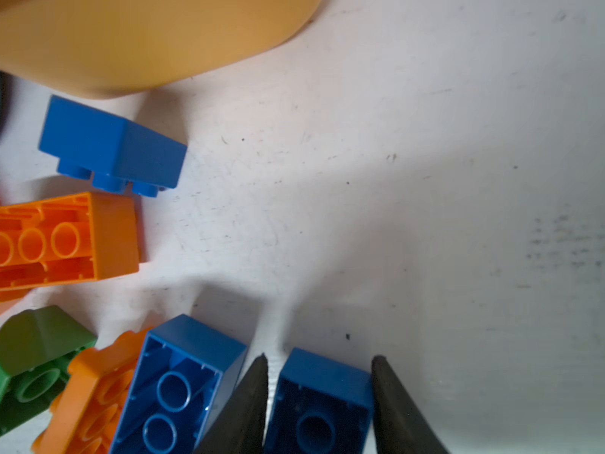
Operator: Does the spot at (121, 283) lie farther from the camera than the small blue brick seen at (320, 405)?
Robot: Yes.
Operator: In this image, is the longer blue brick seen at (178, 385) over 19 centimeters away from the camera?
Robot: No.
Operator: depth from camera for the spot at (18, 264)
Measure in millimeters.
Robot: 118 millimeters.
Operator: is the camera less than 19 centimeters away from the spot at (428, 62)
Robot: Yes.
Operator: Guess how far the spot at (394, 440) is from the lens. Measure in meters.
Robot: 0.066 meters.
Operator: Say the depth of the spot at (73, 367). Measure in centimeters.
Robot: 9.5 centimeters.
